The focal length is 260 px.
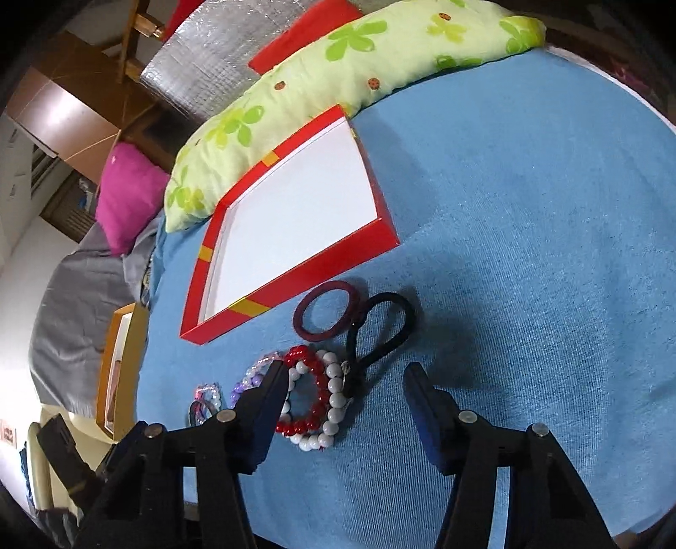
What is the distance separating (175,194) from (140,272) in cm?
35.0

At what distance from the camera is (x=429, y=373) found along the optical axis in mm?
128

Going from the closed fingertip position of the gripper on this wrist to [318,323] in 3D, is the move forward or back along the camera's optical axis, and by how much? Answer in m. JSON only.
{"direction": "forward", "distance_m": 0.057}

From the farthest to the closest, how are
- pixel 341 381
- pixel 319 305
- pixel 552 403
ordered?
pixel 319 305 → pixel 341 381 → pixel 552 403

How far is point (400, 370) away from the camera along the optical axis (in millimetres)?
138

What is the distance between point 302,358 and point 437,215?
0.134m

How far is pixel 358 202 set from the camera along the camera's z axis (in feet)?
0.696

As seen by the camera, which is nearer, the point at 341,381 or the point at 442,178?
the point at 341,381

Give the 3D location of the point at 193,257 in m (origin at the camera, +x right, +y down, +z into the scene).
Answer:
(-0.297, -0.080, 0.452)

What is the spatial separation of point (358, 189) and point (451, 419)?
202 mm

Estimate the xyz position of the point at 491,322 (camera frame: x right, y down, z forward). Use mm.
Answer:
(77, 13, 119)

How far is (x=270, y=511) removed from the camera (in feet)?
0.487

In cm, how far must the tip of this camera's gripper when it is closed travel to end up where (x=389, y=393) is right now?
3.1

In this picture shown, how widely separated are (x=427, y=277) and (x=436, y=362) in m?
0.052

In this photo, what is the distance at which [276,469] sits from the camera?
159 millimetres

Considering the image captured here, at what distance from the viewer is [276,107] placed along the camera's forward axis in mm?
304

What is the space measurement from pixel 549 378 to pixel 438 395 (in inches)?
2.52

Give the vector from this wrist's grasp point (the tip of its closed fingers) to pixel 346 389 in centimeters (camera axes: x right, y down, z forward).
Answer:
(0.1, 1.6, 1.3)

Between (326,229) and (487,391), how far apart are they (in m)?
0.177

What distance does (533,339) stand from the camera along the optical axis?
0.102 meters

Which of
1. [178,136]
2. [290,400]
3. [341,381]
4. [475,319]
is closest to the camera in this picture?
[475,319]

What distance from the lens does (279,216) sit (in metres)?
0.279

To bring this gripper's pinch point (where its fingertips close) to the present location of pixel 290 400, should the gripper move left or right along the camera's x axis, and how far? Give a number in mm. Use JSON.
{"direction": "left", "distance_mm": 38}

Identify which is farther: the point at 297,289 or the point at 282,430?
the point at 297,289

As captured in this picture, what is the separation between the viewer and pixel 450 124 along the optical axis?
0.197m

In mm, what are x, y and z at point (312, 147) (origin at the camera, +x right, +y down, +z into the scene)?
(-43, -211, 318)
